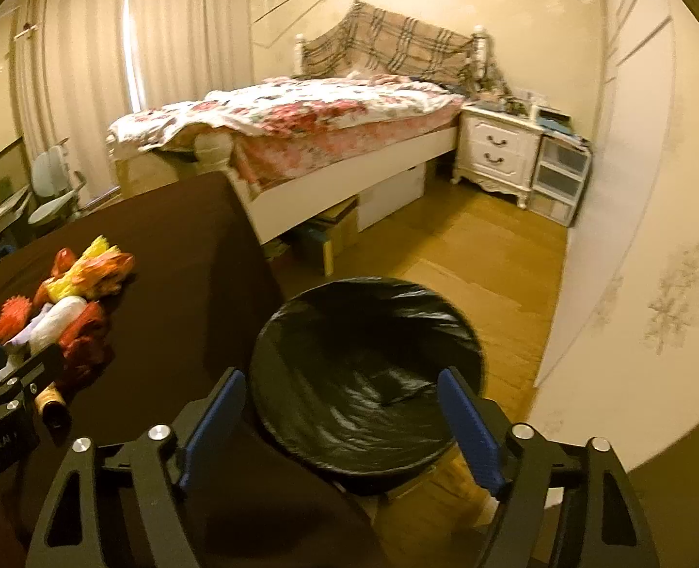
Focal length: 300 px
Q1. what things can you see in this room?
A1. there's a bed, a nightstand, a plastic drawer unit, a lined bin, a dark covered table with a colorful pile on it, a chair and curtains.

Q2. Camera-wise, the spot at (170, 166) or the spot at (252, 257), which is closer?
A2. spot at (252, 257)

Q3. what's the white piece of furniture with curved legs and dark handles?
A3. a nightstand

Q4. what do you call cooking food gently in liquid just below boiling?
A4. simmering

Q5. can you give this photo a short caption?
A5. robot gripper over a bin in a bedroom

